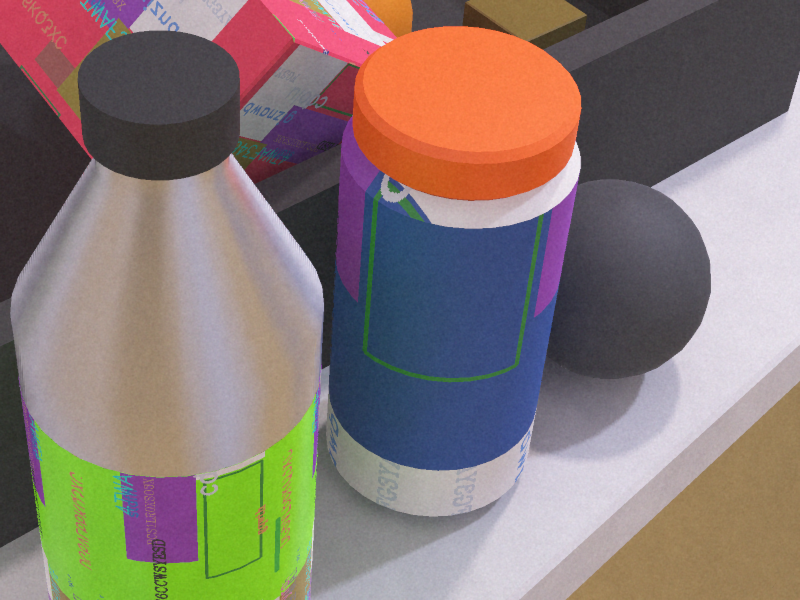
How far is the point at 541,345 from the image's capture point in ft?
1.436

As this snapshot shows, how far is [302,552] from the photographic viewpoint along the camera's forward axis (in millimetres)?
380

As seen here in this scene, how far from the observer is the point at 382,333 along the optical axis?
16.58 inches

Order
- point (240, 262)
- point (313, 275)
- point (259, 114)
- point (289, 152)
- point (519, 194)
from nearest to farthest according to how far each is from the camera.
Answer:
point (240, 262)
point (313, 275)
point (519, 194)
point (259, 114)
point (289, 152)

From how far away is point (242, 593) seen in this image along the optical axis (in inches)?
14.35

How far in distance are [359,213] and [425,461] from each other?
0.082 meters

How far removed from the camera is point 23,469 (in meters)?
0.440

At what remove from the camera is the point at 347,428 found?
0.457 metres

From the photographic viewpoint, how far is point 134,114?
291 mm

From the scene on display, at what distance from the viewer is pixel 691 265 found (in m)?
0.483

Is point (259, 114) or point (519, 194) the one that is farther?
point (259, 114)

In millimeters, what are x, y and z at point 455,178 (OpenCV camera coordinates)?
(13, -29, 382)

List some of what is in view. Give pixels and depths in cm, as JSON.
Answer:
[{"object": "ball", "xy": [627, 282], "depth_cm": 47.4}]

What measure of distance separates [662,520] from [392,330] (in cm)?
121.8

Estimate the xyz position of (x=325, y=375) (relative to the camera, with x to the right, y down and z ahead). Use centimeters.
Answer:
(-2.4, 2.4, 51.0)

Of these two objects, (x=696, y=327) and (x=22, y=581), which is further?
(x=696, y=327)

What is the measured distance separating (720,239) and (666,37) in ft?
0.257

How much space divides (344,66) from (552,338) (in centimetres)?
10.7
